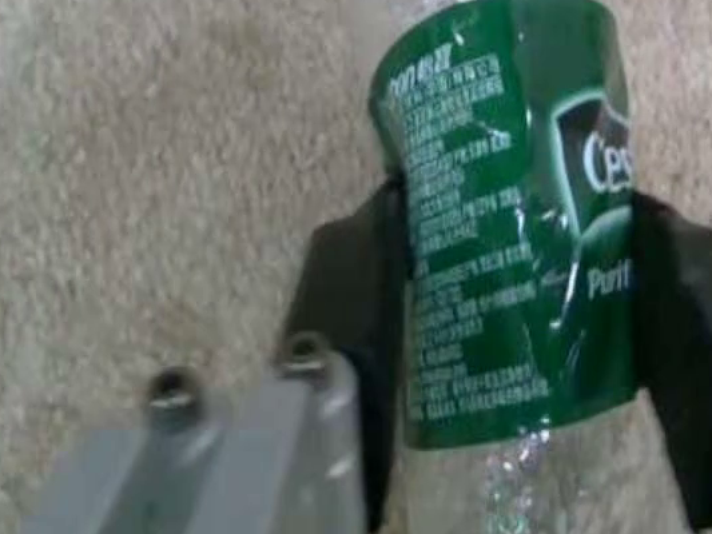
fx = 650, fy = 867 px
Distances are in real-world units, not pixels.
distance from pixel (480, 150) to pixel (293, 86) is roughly 2.5 in
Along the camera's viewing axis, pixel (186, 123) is 6.4 in out.
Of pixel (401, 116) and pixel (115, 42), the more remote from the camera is pixel (115, 42).
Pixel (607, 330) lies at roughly 4.5 in from the camera.
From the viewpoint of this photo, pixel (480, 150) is 4.5 in away.
